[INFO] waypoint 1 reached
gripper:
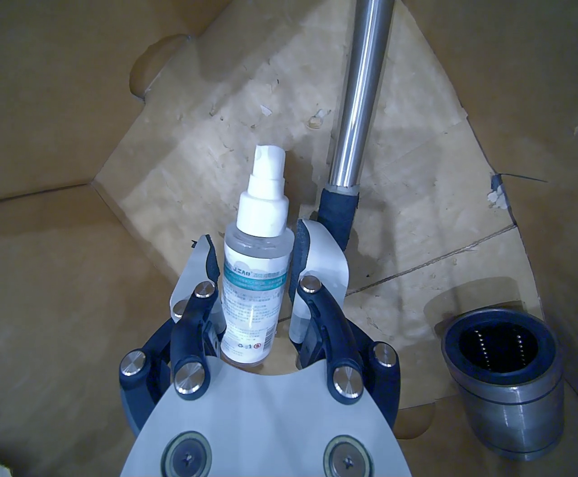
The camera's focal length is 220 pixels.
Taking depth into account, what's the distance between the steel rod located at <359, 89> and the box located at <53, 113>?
It comes to 13.7 centimetres.
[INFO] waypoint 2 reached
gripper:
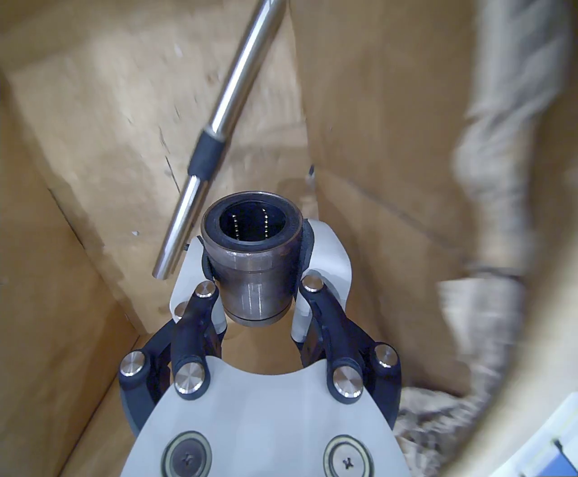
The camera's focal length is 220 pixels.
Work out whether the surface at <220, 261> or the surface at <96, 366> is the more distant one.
The farther one is the surface at <96, 366>.
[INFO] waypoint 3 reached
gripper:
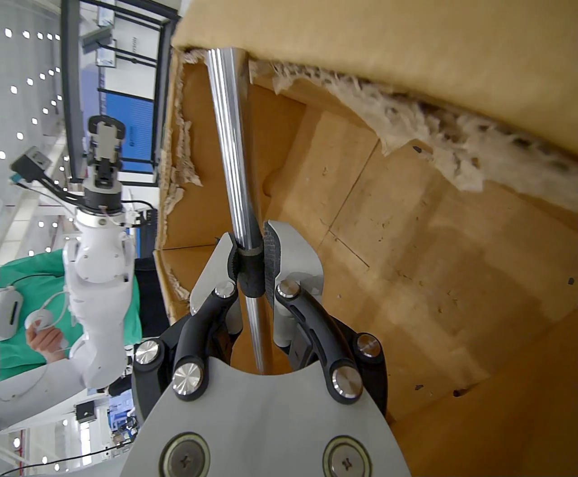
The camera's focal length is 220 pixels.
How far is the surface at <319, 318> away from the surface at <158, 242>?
Approximately 26.6 centimetres.
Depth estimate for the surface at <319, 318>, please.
About 7.6 centimetres from the camera.
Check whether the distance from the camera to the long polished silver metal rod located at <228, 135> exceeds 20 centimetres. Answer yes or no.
No
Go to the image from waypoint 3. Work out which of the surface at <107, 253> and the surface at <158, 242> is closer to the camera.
The nearer one is the surface at <158, 242>.
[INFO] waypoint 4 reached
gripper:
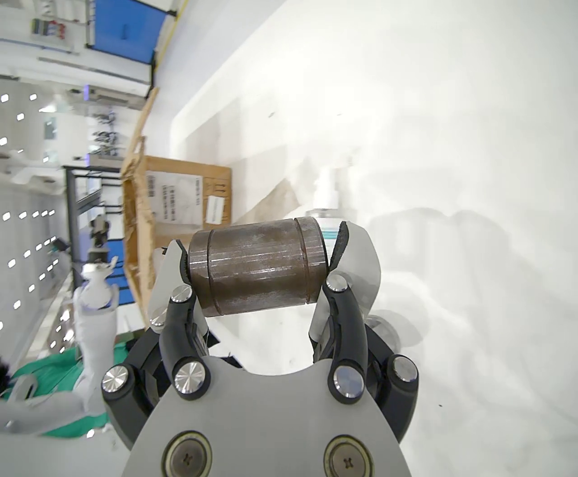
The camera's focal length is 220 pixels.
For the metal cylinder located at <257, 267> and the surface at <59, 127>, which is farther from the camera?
The farther one is the surface at <59, 127>.
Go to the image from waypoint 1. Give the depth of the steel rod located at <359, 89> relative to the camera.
Close to 9.1 centimetres.
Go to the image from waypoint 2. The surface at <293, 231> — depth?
Maybe 9.9 centimetres.
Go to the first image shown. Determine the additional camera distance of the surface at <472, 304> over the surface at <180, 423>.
7.4 centimetres farther.
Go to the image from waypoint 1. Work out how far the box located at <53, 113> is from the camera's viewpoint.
Maybe 9.1 centimetres.
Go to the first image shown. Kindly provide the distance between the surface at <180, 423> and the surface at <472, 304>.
That's roughly 16.1 centimetres.
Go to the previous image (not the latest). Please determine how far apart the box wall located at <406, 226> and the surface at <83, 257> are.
Roughly 47.6 centimetres in a straight line.
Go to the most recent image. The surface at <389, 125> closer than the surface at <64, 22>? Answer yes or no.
Yes
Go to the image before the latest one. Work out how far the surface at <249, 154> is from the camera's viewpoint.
The surface at <249, 154> sits about 9.8 centimetres away.
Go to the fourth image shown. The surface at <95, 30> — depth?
I'd estimate 306.2 centimetres.
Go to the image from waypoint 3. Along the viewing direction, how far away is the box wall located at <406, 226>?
About 17.9 centimetres.
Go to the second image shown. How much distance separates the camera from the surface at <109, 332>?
I'd estimate 20.1 centimetres.
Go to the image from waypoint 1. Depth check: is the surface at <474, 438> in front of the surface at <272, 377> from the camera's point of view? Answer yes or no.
No
